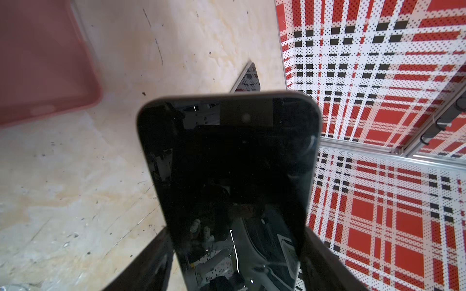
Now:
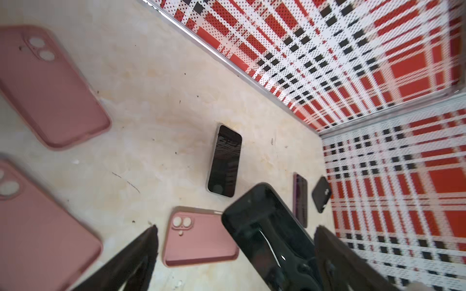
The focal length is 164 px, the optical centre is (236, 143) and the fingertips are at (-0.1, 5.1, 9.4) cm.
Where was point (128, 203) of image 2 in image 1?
[146, 67]
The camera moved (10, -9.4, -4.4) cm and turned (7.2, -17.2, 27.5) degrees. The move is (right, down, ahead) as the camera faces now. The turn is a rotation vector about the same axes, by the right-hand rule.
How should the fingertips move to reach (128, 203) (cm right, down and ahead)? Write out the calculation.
Same point in image 1: (146, 67)
Lens distortion: small, but non-square pixels can throw off triangulation
Depth by eye ≈ 23.8 cm
Right of the camera ≈ -15.6 cm
Down from the camera ≈ 8.1 cm
From the fingertips = (right, down, depth) − fingertips = (-15.6, 8.1, 23.8) − (-0.1, 5.1, 9.4) = (-15.5, 3.0, 14.4) cm
If I closed now, would that point be between the fingertips? no
